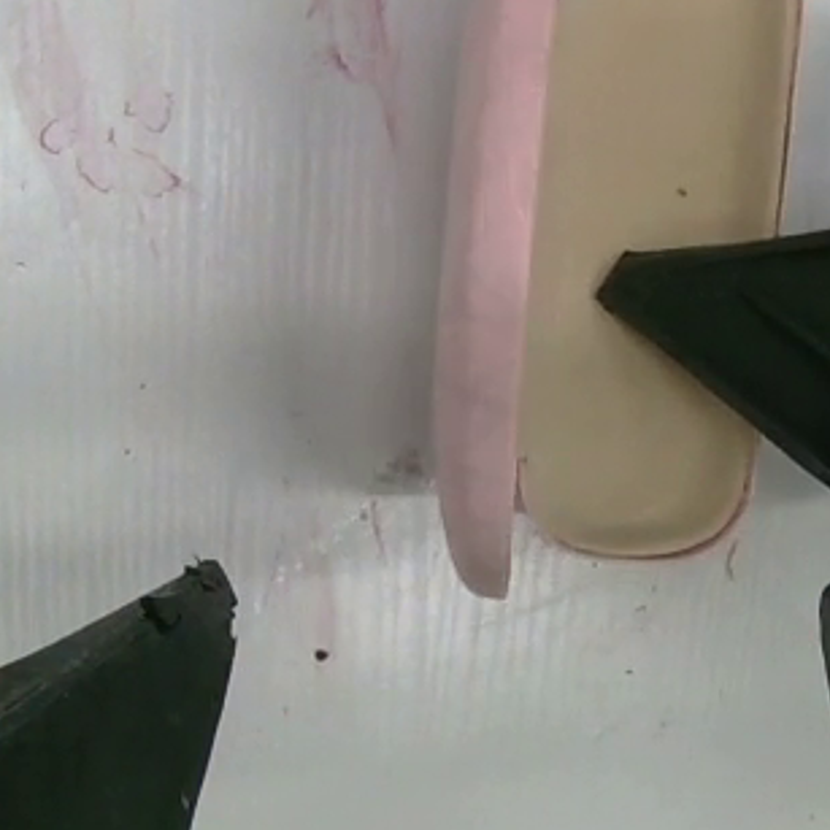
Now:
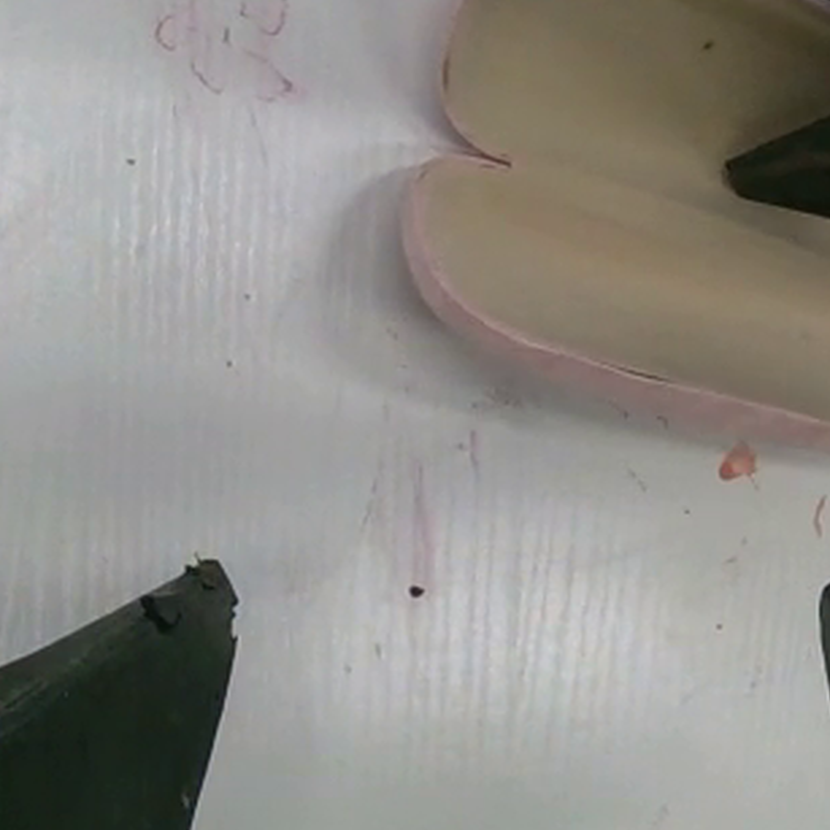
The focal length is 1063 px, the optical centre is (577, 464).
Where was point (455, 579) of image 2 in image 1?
[360, 643]
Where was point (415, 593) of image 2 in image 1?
[320, 657]
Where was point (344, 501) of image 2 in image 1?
[247, 574]
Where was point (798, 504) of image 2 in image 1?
[710, 550]
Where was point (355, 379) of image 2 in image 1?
[254, 459]
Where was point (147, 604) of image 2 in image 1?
on the gripper
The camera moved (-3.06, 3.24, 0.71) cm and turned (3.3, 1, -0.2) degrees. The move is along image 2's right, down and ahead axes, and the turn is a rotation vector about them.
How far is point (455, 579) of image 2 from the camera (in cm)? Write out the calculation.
In image 1: (360, 643)
Lens distortion: small
With the camera's turn undone = (360, 643) rotated by (-3.3, -1, 0.2) degrees = (337, 707)
Disparity in y = 707 - 579 = 128 px
Pixels from centre = 707 - 464 = 243 px
Depth = (focal length * move down - pixels from centre * move ahead) / disparity = (1063 * 3.24 - 243 * 0.71) / 128 = (3444.12 - 172.53) / 128 = 3271.59 / 128 = 25.6 cm
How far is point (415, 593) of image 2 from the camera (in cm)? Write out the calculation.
In image 1: (320, 657)
Lens distortion: small
With the camera's turn undone = (320, 657) rotated by (-3.3, -1, 0.2) degrees = (296, 721)
Disparity in y = 721 - 593 = 128 px
Pixels from centre = 721 - 464 = 257 px
Depth = (focal length * move down - pixels from centre * move ahead) / disparity = (1063 * 3.24 - 257 * 0.71) / 128 = (3444.12 - 182.47) / 128 = 3261.65 / 128 = 25.5 cm
